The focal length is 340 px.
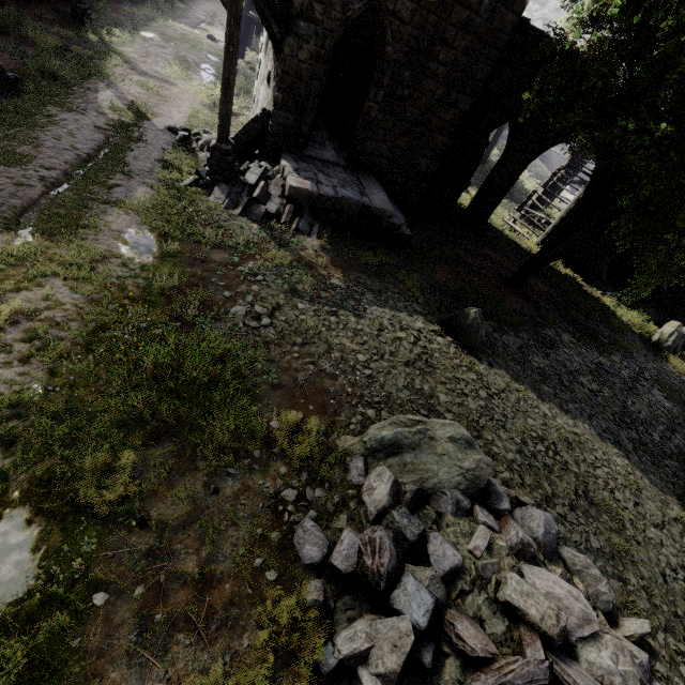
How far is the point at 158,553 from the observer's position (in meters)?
3.58

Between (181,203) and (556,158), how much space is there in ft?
210

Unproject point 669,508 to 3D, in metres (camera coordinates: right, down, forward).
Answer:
(7.06, 3.59, 7.39)

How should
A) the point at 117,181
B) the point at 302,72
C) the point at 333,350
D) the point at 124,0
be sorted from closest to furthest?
the point at 333,350, the point at 117,181, the point at 302,72, the point at 124,0

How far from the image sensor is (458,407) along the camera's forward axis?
692 cm

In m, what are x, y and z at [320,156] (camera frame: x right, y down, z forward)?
(-0.73, -6.19, 11.41)

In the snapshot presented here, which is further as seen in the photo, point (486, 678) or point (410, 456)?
point (410, 456)

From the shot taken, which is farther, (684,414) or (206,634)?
(684,414)

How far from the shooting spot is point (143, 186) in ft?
27.5

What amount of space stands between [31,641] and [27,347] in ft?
11.2

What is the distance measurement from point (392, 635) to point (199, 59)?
2556cm

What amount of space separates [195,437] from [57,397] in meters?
1.71

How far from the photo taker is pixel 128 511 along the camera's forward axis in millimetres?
3729

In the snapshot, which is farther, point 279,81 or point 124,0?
point 124,0

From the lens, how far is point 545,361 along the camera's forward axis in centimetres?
988

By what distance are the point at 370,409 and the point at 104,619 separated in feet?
13.6

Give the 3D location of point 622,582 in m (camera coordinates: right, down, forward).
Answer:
(4.48, 3.84, 5.48)

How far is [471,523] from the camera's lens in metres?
4.64

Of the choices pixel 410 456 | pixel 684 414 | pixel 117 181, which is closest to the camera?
pixel 410 456

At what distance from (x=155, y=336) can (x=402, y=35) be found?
33.7ft

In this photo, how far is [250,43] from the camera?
83.5ft

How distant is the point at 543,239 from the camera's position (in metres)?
17.7

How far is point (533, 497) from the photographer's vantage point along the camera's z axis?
6.02 m
